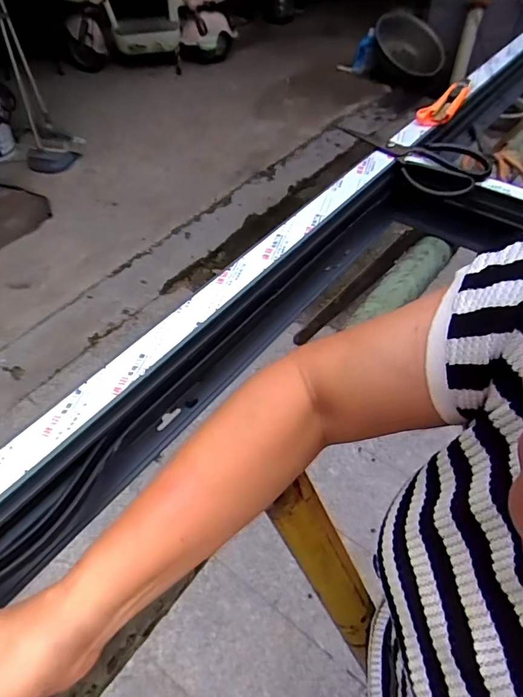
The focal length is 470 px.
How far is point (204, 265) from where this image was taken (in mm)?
2336

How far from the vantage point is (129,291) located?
215.2cm

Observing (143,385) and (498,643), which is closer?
(498,643)

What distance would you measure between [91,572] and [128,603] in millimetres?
33

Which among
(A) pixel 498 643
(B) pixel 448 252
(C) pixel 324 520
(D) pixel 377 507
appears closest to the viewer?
(A) pixel 498 643

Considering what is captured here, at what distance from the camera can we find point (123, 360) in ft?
1.325

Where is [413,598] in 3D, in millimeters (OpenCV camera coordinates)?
(98, 160, 302)

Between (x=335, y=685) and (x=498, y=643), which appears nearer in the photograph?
(x=498, y=643)

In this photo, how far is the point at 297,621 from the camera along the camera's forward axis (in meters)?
1.308

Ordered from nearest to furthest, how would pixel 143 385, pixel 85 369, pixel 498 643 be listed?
pixel 498 643, pixel 143 385, pixel 85 369

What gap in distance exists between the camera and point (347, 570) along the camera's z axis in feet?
1.732

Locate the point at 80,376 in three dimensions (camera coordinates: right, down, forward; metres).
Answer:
(-0.728, 0.111, 1.897)

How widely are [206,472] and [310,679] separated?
120.6cm

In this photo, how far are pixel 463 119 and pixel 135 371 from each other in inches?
30.18

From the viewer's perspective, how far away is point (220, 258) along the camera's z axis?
2.429 metres

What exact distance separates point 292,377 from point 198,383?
0.145m

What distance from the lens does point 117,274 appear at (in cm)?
217.2

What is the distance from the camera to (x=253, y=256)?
49.8 cm

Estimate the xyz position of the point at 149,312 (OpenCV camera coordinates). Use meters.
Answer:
(-0.489, -0.157, 2.049)

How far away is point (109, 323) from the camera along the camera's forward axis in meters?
2.047

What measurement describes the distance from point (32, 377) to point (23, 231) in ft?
3.159

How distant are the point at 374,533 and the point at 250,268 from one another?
1.279 meters
